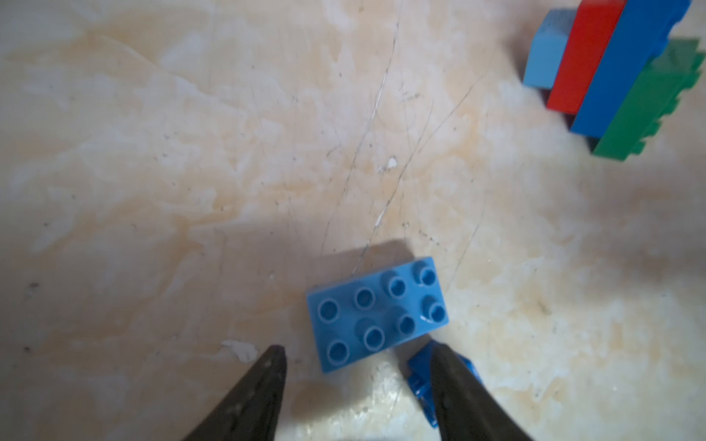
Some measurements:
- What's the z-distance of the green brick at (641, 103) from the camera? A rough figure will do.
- roughly 151 millimetres
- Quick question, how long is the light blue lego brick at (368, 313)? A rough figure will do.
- roughly 62 millimetres
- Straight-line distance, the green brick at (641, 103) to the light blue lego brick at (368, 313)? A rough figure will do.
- roughly 202 millimetres
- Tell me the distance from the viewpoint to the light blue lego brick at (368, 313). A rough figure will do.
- roughly 111 millimetres
